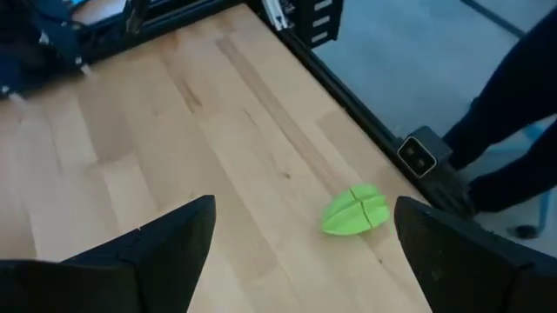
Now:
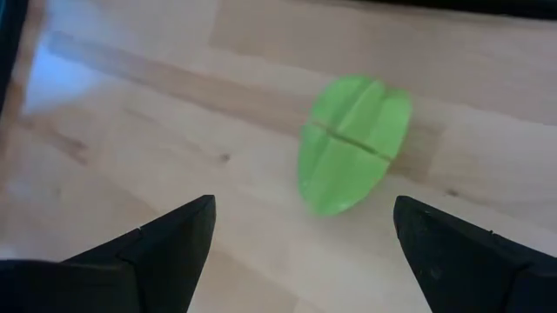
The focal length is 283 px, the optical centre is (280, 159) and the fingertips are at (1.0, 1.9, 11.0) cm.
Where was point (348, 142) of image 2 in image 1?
[362, 208]
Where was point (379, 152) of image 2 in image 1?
[369, 220]
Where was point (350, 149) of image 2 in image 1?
[360, 212]
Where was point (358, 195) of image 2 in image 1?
[347, 232]
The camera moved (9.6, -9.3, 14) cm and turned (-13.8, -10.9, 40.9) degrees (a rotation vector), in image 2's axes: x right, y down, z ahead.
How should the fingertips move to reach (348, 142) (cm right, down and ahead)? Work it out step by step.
Match in image 1: (362, 208)
Lens distortion: small
With the camera's turn undone = (362, 208) rotated by (13.8, 10.9, -40.9) degrees = (411, 54)
Parallax in y = 54 − 142 = -88 px
Pixels from centre = 54 − 159 = -105 px
Depth = (focal length × move down − pixels from centre × move ahead) ÷ parallax = (283 × (-9.3) − (-105) × 14) ÷ (-88) = (-2631.9 − (-1470)) ÷ (-88) = -1161.9 ÷ (-88) = 13.2 cm
Right of the camera = (x − centre x) × depth ÷ focal length = (348 − 280) × 13.2 ÷ 283 = 3.2 cm
Down from the camera = (y − centre y) × depth ÷ focal length = (142 − 159) × 13.2 ÷ 283 = -0.8 cm
Offset = (right, down, depth) − fingertips = (3.2, -0.8, 13.2) − (1.0, 1.9, 11.0) = (2.2, -2.7, 2.2) cm
Between the fingers? no
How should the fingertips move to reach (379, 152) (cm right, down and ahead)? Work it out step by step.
Match in image 1: (369, 220)
Lens distortion: small
With the camera's turn undone = (369, 220) rotated by (13.8, 10.9, -40.9) degrees = (425, 59)
Parallax in y = 59 − 152 = -93 px
Pixels from centre = 59 − 159 = -100 px
Depth = (focal length × move down − pixels from centre × move ahead) ÷ parallax = (283 × (-9.3) − (-100) × 14) ÷ (-93) = (-2631.9 − (-1400)) ÷ (-93) = -1231.9 ÷ (-93) = 13.2 cm
Right of the camera = (x − centre x) × depth ÷ focal length = (379 − 280) × 13.2 ÷ 283 = 4.6 cm
Down from the camera = (y − centre y) × depth ÷ focal length = (152 − 159) × 13.2 ÷ 283 = -0.3 cm
Offset = (right, down, depth) − fingertips = (4.6, -0.3, 13.2) − (1.0, 1.9, 11.0) = (3.6, -2.2, 2.2) cm
Between the fingers? no
